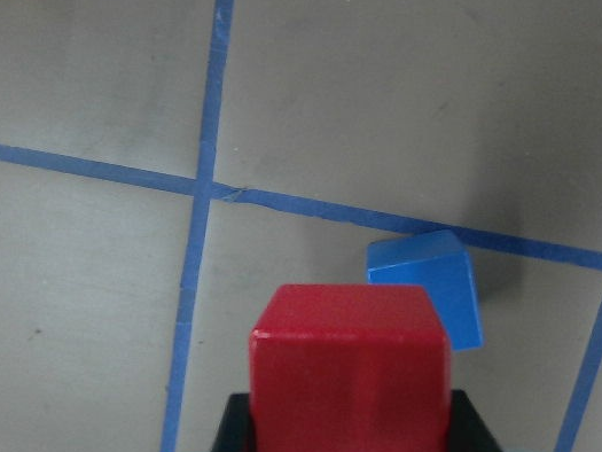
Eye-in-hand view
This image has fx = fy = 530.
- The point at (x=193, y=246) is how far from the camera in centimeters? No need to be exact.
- 32cm
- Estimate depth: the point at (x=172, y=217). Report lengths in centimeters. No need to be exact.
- 31cm
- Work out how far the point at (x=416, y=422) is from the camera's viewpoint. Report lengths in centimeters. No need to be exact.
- 14cm
